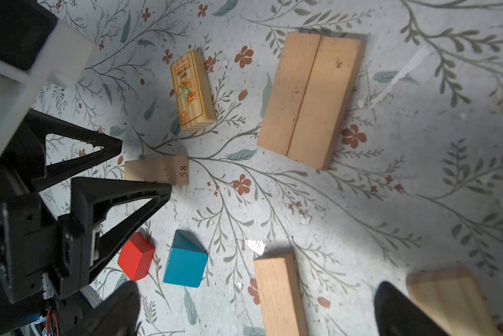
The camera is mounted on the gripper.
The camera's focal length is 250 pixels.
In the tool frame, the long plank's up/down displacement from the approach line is 2.7 in down.
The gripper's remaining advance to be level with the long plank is 1.4 in.
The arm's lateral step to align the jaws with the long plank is 0.7 in right.
